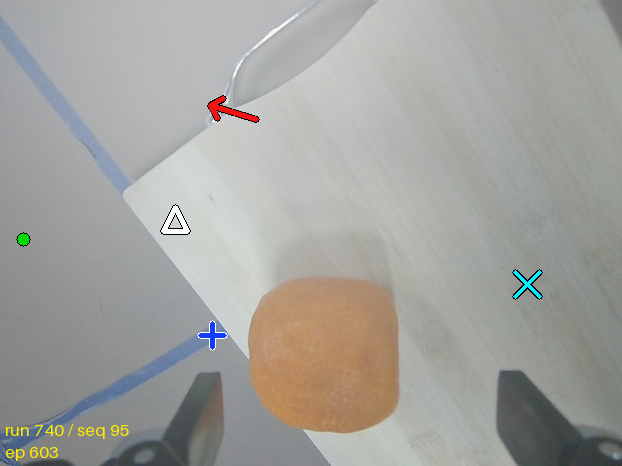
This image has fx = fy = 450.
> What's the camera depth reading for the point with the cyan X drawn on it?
roughly 22.5 centimetres
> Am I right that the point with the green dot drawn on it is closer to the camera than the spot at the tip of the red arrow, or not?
no
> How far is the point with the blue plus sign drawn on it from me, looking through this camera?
roughly 28.0 centimetres
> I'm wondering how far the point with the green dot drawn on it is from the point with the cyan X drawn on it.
roughly 29.0 centimetres
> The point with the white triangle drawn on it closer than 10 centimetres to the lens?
no
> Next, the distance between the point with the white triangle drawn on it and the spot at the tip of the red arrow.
roughly 6.4 centimetres
